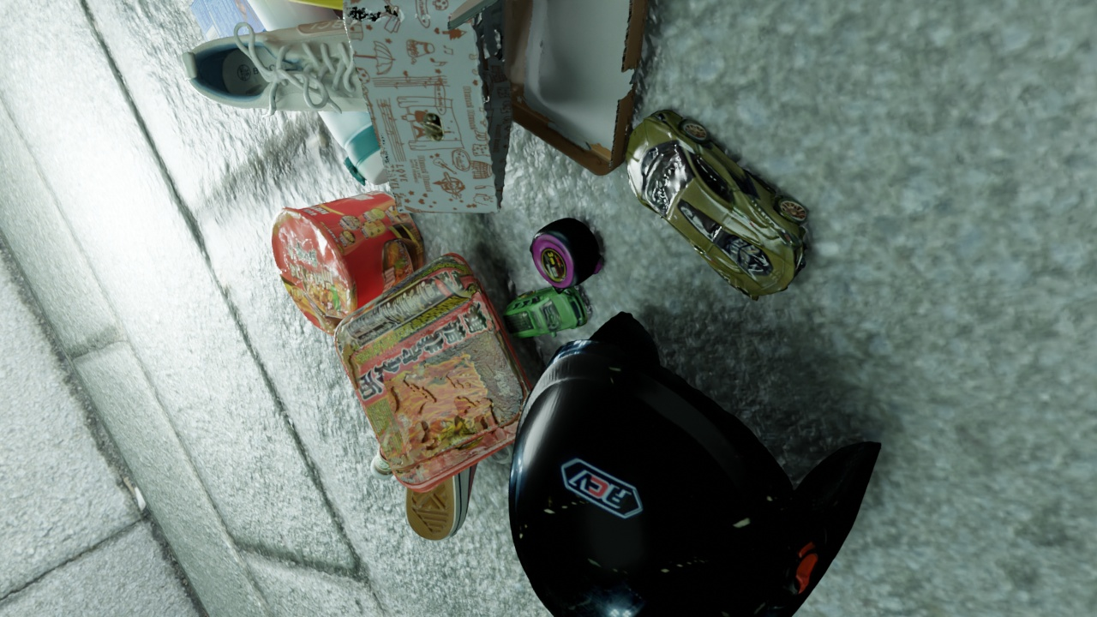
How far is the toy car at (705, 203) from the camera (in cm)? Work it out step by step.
Opposite edges: (630, 135), (800, 271)
Actual size ≈ 15.1 cm
Apparent size = √((800 - 630)² + (271 - 135)²) = 218 px
Focal length ≈ 790 px
Distance = focal length × actual size / apparent size = 790 × 15.1 / 218 = 54.7 cm
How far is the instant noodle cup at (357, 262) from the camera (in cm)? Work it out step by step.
Opposite edges: (294, 303), (409, 215)
Actual size ≈ 15.2 cm
Apparent size = √((409 - 294)² + (303 - 215)²) = 145 px
Distance = focal length × actual size / apparent size = 790 × 15.2 / 145 = 82.8 cm
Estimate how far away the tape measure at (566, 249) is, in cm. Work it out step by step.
Opposite edges: (536, 267), (596, 237)
Actual size ≈ 5.7 cm
Apparent size = √((596 - 536)² + (267 - 237)²) = 67 px
Distance = focal length × actual size / apparent size = 790 × 5.7 / 67 = 67.2 cm
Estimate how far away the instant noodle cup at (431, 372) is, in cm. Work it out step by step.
Opposite edges: (387, 289), (483, 459)
Actual size ≈ 18.7 cm
Apparent size = √((483 - 387)² + (459 - 289)²) = 195 px
Distance = focal length × actual size / apparent size = 790 × 18.7 / 195 = 75.8 cm
